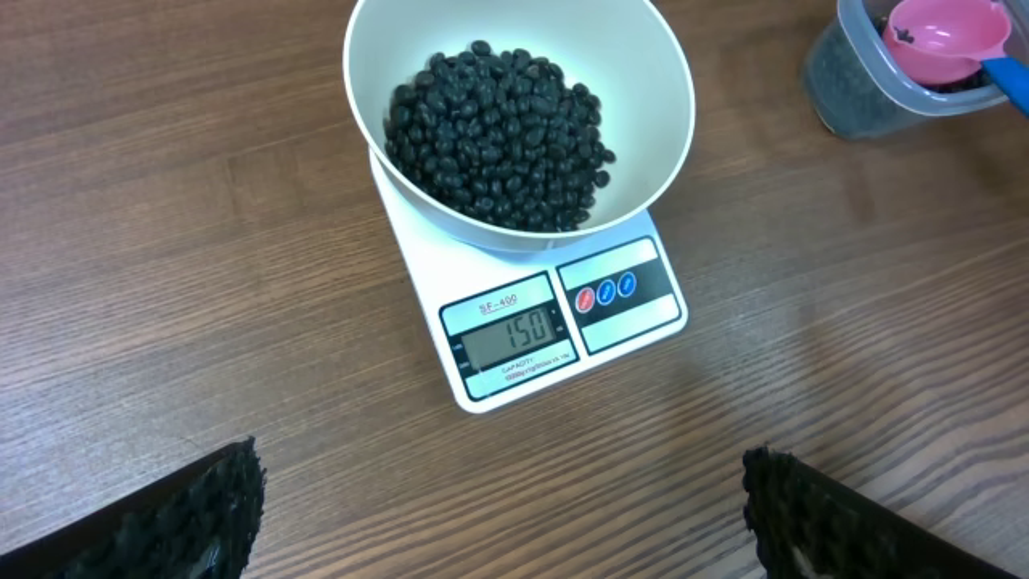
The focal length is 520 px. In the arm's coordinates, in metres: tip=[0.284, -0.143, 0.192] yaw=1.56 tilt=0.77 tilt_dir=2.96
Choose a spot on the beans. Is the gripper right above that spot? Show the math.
Beans: at (500, 137)
Spot straight below the gripper: (450, 459)
Error right in the picture ≈ 0.015 m
Error up in the picture ≈ 0.163 m
Picture right, in the arm's axes = (cos(yaw), sin(yaw)) = (cos(1.56), sin(1.56)) = (0.011, 1.000)
Picture up, in the arm's axes = (-sin(yaw), cos(yaw)) = (-1.000, 0.011)
Move = error right · picture right + error up · picture up = 0.015 · (0.011, 1.000) + 0.163 · (-1.000, 0.011) = (-0.163, 0.017) m
Goal = tip + move = (0.284, -0.143) + (-0.163, 0.017) = (0.121, -0.126) m
Length of the move = √((-0.163)² + 0.017²) = 0.164 m
Lined up (within 0.02 m)? 0.164 ≥ 0.02, so no
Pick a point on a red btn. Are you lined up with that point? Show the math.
Red btn: at (586, 301)
Spot straight below the gripper: (450, 459)
Error right in the picture ≈ 0.074 m
Error up in the picture ≈ 0.089 m
Picture right, in the arm's axes = (cos(yaw), sin(yaw)) = (cos(1.56), sin(1.56)) = (0.011, 1.000)
Picture up, in the arm's axes = (-sin(yaw), cos(yaw)) = (-1.000, 0.011)
Move = error right · picture right + error up · picture up = 0.074 · (0.011, 1.000) + 0.089 · (-1.000, 0.011) = (-0.088, 0.075) m
Goal = tip + move = (0.284, -0.143) + (-0.088, 0.075) = (0.196, -0.068) m
Length of the move = √((-0.088)² + 0.075²) = 0.116 m
Lined up (within 0.02 m)? 0.116 ≥ 0.02, so no
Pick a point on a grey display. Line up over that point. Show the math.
Grey display: at (510, 335)
Spot straight below the gripper: (450, 459)
Error right in the picture ≈ 0.029 m
Error up in the picture ≈ 0.066 m
Picture right, in the arm's axes = (cos(yaw), sin(yaw)) = (cos(1.56), sin(1.56)) = (0.011, 1.000)
Picture up, in the arm's axes = (-sin(yaw), cos(yaw)) = (-1.000, 0.011)
Move = error right · picture right + error up · picture up = 0.029 · (0.011, 1.000) + 0.066 · (-1.000, 0.011) = (-0.066, 0.030) m
Goal = tip + move = (0.284, -0.143) + (-0.066, 0.030) = (0.218, -0.113) m
Length of the move = √((-0.066)² + 0.030²) = 0.072 m
Lined up already (within 0.02 m)? 0.072 ≥ 0.02, so no
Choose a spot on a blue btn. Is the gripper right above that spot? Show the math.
Blue btn: at (626, 288)
Spot straight below the gripper: (450, 459)
Error right in the picture ≈ 0.099 m
Error up in the picture ≈ 0.099 m
Picture right, in the arm's axes = (cos(yaw), sin(yaw)) = (cos(1.56), sin(1.56)) = (0.011, 1.000)
Picture up, in the arm's axes = (-sin(yaw), cos(yaw)) = (-1.000, 0.011)
Move = error right · picture right + error up · picture up = 0.099 · (0.011, 1.000) + 0.099 · (-1.000, 0.011) = (-0.098, 0.100) m
Goal = tip + move = (0.284, -0.143) + (-0.098, 0.100) = (0.186, -0.043) m
Length of the move = √((-0.098)² + 0.100²) = 0.140 m
Lined up (within 0.02 m)? 0.140 ≥ 0.02, so no
